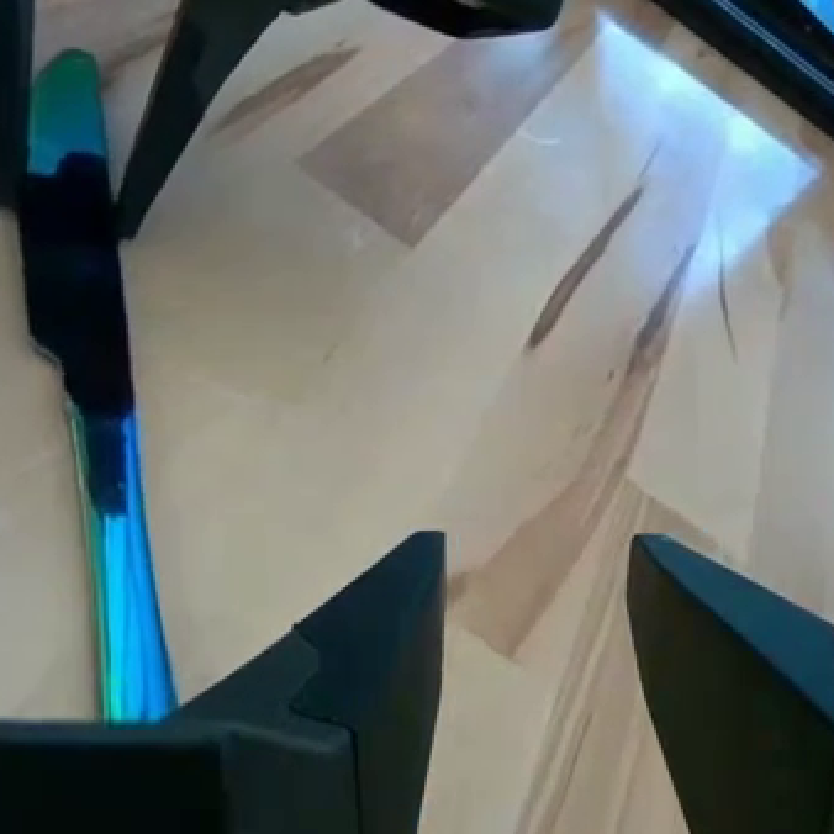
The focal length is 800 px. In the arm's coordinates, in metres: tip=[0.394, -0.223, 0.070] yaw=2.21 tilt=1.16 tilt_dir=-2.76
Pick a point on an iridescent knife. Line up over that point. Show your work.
Iridescent knife: pixel (67, 191)
Going straight down, the gripper lands at: (330, 729)
Error right in the image ≈ -0.083 m
Error up in the image ≈ 0.113 m
Image right, in the arm's axes = (cos(yaw), sin(yaw)) = (cos(2.21), sin(2.21)) = (-0.597, 0.803)
Image up, in the arm's axes = (-sin(yaw), cos(yaw)) = (-0.803, -0.597)
Move = error right * image right + error up * image up = -0.083 * (-0.597, 0.803) + 0.113 * (-0.803, -0.597) = (-0.041, -0.134) m
New position = tip + move = (0.394, -0.223) + (-0.041, -0.134) = (0.353, -0.357) m
Length of the move = sqrt((-0.041)^2 + (-0.134)^2) = 0.140 m
Lined up already (within 0.02 m)? 0.140 >= 0.02, so no
